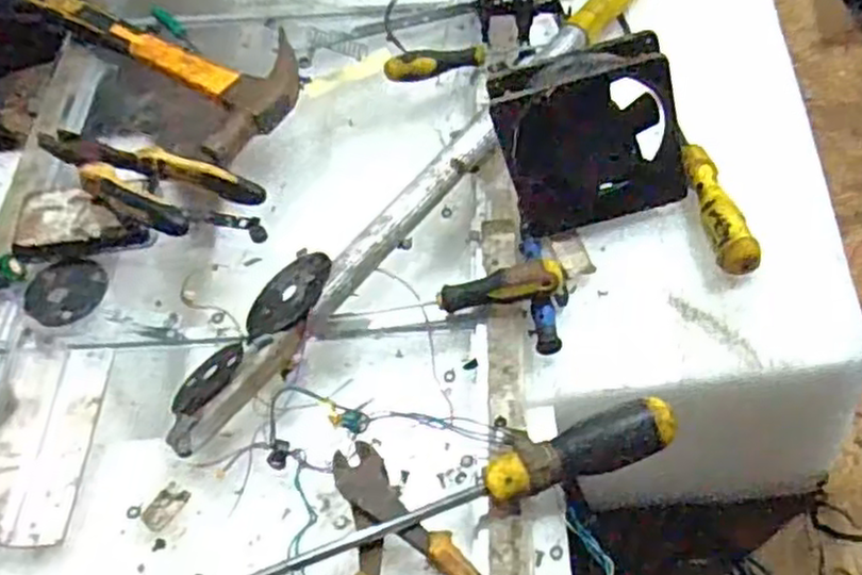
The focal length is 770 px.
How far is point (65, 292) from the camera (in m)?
0.55
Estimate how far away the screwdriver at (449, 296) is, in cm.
53.2
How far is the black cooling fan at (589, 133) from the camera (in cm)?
54.3
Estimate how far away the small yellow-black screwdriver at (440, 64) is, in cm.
65.0
